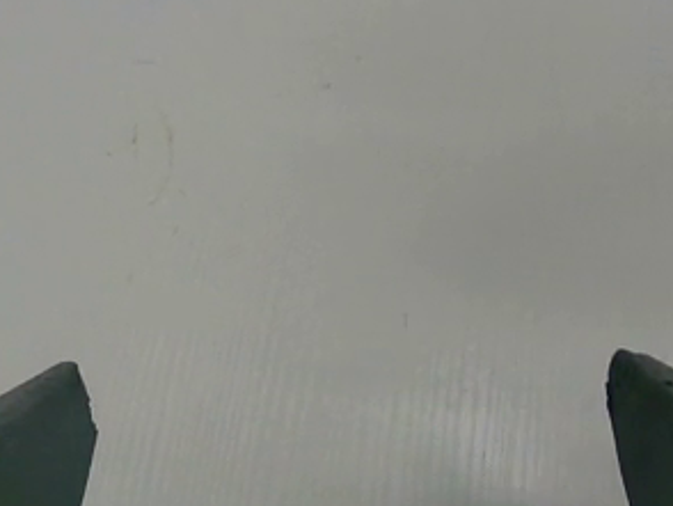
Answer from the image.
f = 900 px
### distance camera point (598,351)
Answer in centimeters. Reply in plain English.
The camera is 30.7 cm from point (598,351).

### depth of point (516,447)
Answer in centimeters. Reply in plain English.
Approximately 30.7 cm.

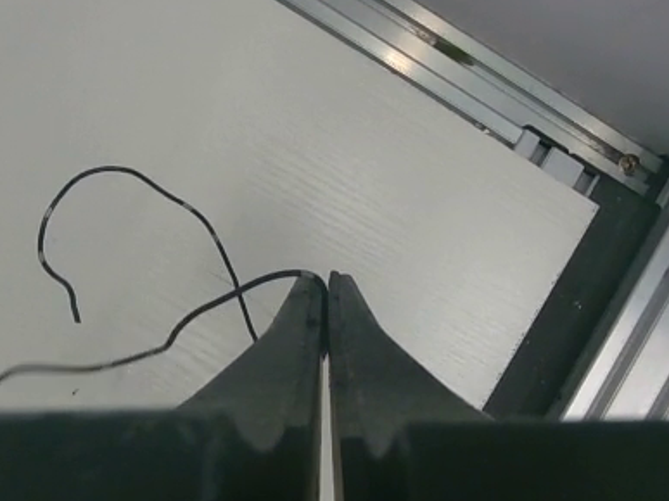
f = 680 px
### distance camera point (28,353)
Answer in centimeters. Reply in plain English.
The camera is 33.2 cm from point (28,353).

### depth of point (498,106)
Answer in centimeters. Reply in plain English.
Approximately 36.6 cm.

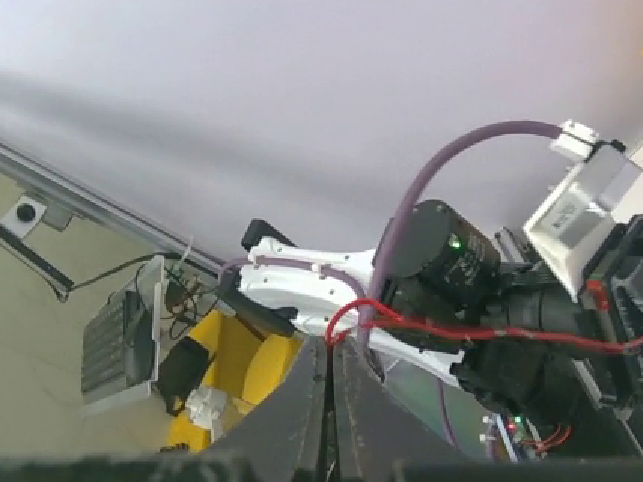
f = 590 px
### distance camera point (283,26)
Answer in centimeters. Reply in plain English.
The camera is 69.9 cm from point (283,26).

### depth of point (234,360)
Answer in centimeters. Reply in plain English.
Approximately 293.5 cm.

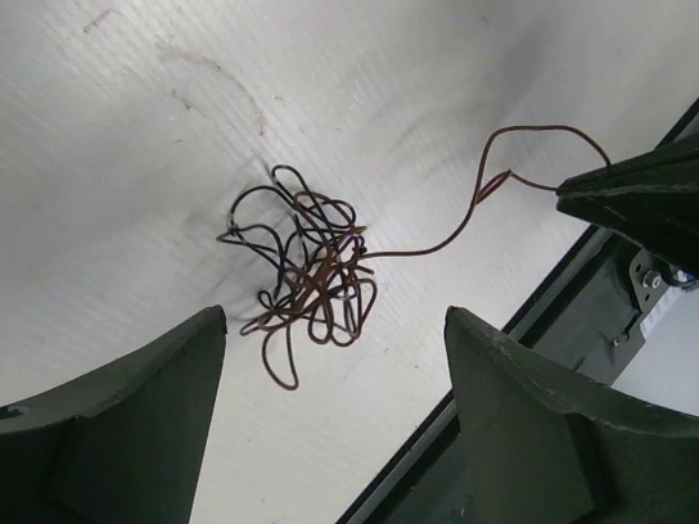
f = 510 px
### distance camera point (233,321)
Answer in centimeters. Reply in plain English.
The camera is 21.3 cm from point (233,321).

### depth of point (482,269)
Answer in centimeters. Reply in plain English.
Approximately 29.0 cm.

